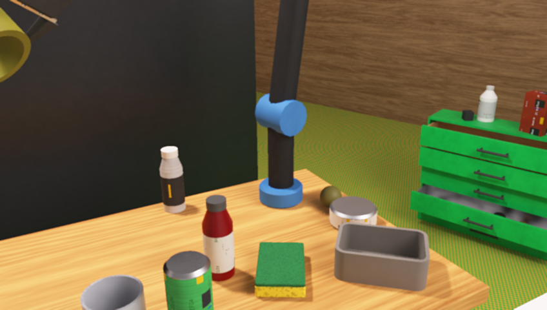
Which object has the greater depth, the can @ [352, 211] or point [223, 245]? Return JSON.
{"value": "can @ [352, 211]"}
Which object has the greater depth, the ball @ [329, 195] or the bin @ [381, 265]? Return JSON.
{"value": "ball"}
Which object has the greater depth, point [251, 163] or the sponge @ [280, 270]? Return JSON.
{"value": "point [251, 163]"}
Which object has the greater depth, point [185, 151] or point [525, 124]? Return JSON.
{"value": "point [525, 124]"}
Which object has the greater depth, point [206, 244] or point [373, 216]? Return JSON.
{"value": "point [373, 216]"}
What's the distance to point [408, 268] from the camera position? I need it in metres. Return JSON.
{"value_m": 0.689}
